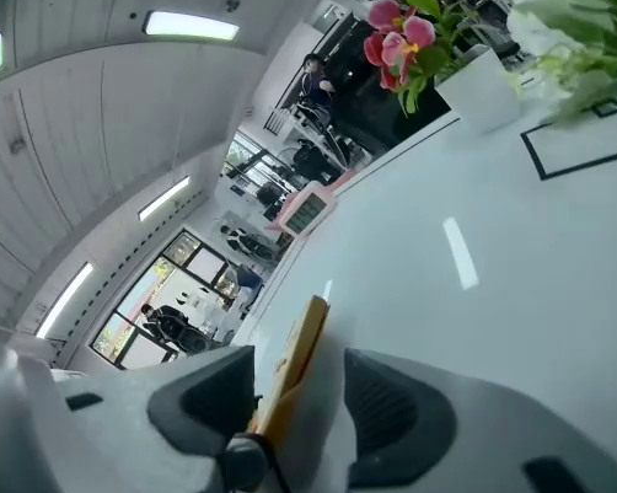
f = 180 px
From the camera, how far is the calculator located at <293, 358>?
Options: 0.03 metres | 0.04 metres | 0.07 metres | 0.11 metres

0.11 metres

If I'm looking through this camera, how far away is the spot at <434, 220>?
Options: 0.14 metres | 0.08 metres | 0.04 metres | 0.02 metres

0.14 metres

Distance from the calculator located at <293, 358> to the spot at <295, 167>?
Options: 1.70 metres | 2.97 metres

2.97 metres

